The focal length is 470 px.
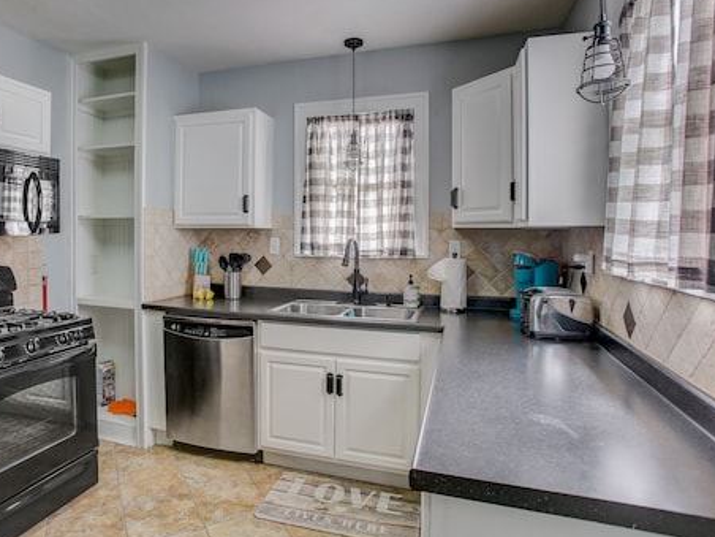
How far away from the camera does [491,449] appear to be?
3.38ft

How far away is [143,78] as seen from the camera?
2.78 meters

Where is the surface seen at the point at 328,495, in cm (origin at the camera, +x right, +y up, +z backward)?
(-16, -117, -249)

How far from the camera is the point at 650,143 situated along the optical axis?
4.66ft

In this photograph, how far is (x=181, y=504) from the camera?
7.59 feet

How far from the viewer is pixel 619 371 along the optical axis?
168 cm

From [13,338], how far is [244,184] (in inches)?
62.0

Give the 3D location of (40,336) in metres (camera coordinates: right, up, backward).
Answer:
(-1.45, -0.31, -2.02)

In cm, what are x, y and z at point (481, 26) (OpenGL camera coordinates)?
(69, 138, -272)

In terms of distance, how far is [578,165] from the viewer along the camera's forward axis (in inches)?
79.0

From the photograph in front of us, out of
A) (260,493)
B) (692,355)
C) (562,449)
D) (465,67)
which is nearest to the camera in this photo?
(562,449)

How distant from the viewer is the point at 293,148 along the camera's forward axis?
3.20m

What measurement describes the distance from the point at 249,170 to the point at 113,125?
115 centimetres

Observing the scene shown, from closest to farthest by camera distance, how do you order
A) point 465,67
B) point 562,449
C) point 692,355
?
point 562,449
point 692,355
point 465,67

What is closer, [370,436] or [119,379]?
[370,436]

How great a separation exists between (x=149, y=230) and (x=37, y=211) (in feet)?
2.17

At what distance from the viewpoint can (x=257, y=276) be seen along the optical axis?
3.31 metres

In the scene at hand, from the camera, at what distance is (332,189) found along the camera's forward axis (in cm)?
315

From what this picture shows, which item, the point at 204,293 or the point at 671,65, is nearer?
the point at 671,65

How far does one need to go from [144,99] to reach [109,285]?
4.38 ft

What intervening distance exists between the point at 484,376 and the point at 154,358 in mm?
2145

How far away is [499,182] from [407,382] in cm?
110

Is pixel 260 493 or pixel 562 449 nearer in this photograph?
pixel 562 449
